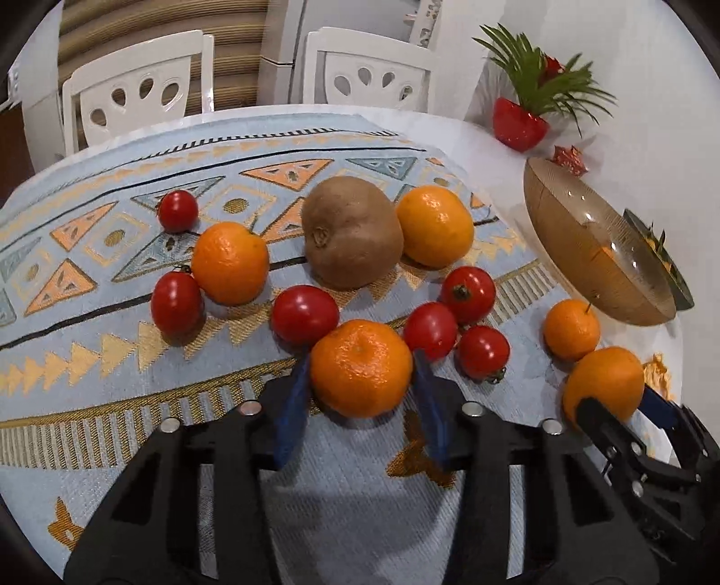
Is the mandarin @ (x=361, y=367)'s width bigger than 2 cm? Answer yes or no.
yes

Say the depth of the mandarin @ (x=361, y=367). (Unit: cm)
Around 10.0 cm.

